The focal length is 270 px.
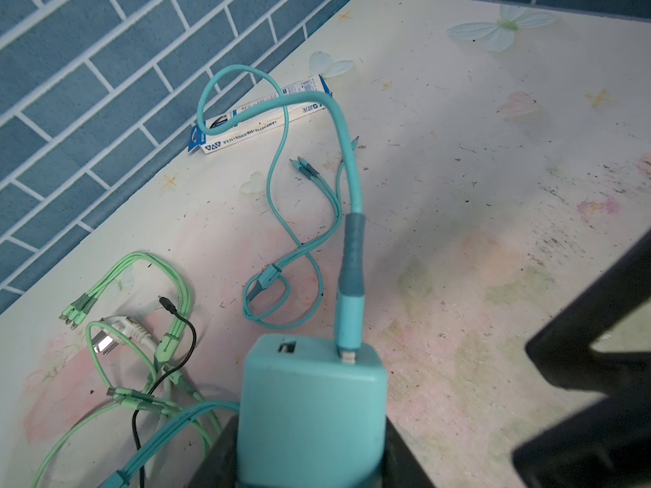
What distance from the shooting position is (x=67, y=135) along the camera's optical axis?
326 millimetres

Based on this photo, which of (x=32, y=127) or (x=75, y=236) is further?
(x=75, y=236)

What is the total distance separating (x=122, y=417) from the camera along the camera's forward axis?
0.754 ft

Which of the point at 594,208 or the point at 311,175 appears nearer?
the point at 594,208

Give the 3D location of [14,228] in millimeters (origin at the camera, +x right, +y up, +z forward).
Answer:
(-402, 20, 324)

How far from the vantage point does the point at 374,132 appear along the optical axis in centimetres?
33.8

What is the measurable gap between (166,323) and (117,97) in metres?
0.28

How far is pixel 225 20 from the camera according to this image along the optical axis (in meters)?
0.40

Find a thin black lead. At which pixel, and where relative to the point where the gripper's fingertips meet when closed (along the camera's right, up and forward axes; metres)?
[195,336], offset (-0.107, -0.018, 0.138)

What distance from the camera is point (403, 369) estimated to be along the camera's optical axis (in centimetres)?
20.8

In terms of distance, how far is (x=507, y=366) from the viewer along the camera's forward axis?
0.20m

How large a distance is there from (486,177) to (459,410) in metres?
0.20

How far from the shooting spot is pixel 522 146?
28.7cm

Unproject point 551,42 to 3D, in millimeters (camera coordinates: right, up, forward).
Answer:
(251, 208, 348)

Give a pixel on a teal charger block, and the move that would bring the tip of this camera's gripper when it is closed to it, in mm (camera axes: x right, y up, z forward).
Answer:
[312,405], offset (5, 20, -22)

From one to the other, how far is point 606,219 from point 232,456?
307 mm

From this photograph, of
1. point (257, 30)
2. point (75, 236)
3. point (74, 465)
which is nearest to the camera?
point (74, 465)

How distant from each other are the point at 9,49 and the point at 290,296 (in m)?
0.36

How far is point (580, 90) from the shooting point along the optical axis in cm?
30.7
